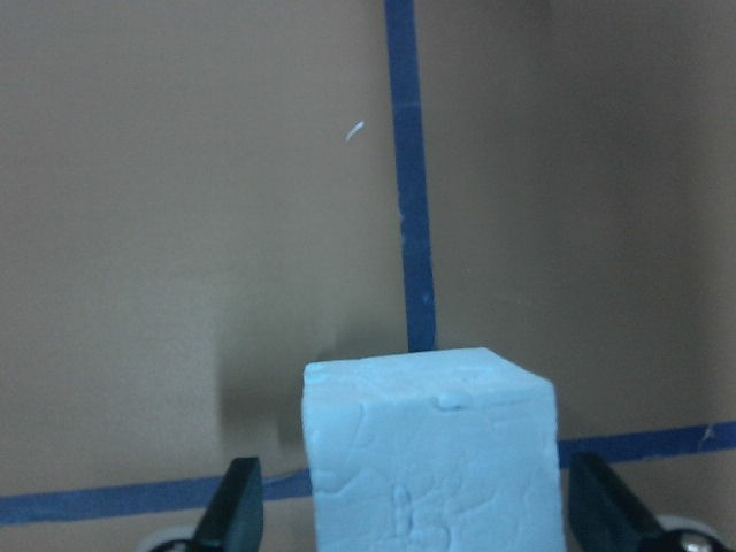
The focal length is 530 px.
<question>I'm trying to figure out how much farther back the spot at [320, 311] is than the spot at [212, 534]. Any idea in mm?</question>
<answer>69mm</answer>
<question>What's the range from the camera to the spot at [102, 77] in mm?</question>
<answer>170mm</answer>
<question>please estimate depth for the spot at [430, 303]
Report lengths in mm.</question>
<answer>181mm</answer>
